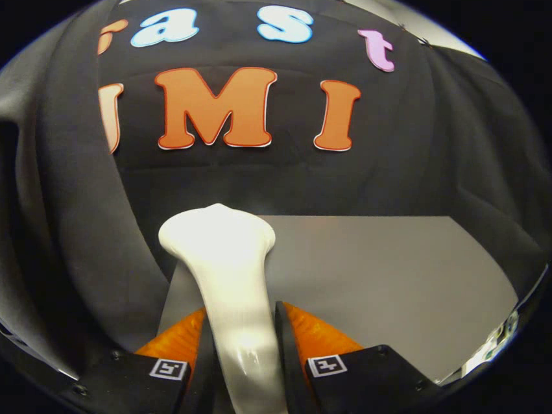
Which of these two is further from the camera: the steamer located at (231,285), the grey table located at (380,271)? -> the grey table
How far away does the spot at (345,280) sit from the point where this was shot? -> around 7.9 inches
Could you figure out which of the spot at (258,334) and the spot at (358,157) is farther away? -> the spot at (358,157)
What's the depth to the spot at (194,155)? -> around 26.2 inches
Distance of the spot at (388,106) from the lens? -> around 27.8 inches
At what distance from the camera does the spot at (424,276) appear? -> around 8.0 inches
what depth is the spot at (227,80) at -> around 21.7 inches
